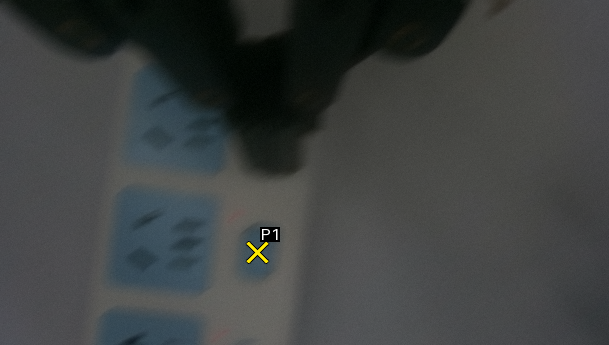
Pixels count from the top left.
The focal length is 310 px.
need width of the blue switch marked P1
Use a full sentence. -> The real width of the blue switch marked P1 is roughly 11 mm.
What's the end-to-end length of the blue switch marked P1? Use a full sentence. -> In real life, the blue switch marked P1 is about 19 mm long.
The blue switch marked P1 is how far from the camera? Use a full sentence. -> The camera sees the blue switch marked P1 at a depth of 112 mm.
